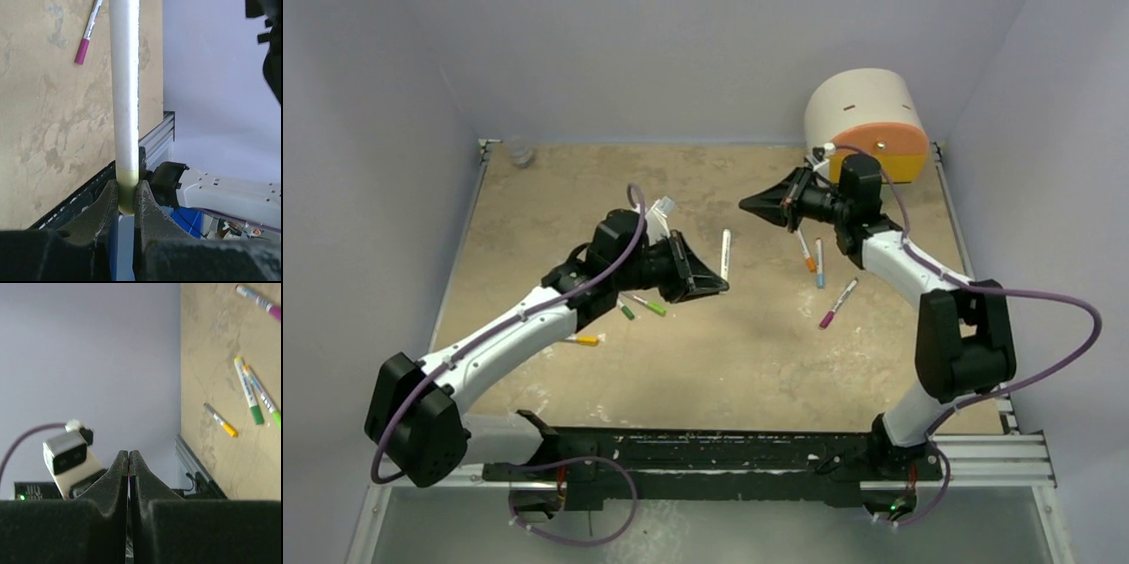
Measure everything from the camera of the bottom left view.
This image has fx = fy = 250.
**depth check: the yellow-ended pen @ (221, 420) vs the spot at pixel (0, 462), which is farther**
the spot at pixel (0, 462)

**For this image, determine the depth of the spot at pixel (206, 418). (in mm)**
634 millimetres

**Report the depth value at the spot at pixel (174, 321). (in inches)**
28.8 inches

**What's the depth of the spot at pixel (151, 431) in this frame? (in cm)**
85.9 centimetres

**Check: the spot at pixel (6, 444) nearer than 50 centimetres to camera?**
no

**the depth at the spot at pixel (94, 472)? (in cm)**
29.6 centimetres

